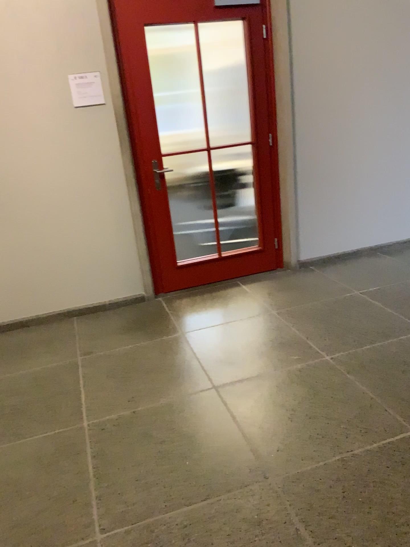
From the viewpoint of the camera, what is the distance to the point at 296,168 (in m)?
3.76

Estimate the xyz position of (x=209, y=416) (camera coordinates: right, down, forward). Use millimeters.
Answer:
(25, 716, 2182)

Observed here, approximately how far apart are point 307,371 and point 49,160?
2.21m

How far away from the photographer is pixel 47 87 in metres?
3.04

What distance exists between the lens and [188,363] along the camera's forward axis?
8.80 feet

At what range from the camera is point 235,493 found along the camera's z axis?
173 cm

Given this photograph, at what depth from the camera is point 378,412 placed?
2.07 meters

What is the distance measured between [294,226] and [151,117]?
1498 millimetres

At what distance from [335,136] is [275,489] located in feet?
9.63

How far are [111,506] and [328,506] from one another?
0.81 m

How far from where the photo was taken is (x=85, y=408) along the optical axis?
7.67 feet

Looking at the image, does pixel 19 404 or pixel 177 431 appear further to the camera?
pixel 19 404

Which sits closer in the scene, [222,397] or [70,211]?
[222,397]

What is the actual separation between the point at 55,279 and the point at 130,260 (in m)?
0.58

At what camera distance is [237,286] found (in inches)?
147

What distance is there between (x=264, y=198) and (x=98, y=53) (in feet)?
5.50

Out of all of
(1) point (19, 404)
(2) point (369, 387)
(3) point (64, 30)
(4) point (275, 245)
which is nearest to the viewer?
(2) point (369, 387)

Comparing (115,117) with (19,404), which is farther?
(115,117)

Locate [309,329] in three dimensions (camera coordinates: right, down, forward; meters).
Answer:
(0.68, 0.39, 2.91)

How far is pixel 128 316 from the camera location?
341 cm

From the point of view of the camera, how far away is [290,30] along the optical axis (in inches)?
135

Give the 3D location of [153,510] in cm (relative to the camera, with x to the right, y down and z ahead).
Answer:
(-19, 91, 169)

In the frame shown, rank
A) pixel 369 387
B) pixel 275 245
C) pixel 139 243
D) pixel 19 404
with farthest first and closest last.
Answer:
pixel 275 245
pixel 139 243
pixel 19 404
pixel 369 387
